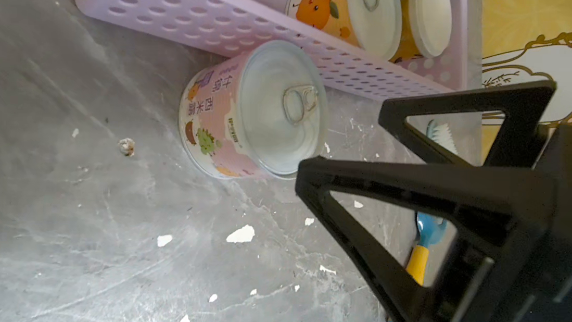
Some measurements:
Query: Camera-to-pink-labelled can range, in centimeters?
Result: Around 18.9 cm
Query: How long do you think the pink-labelled can is, in centimeters?
Result: Around 9.4 cm
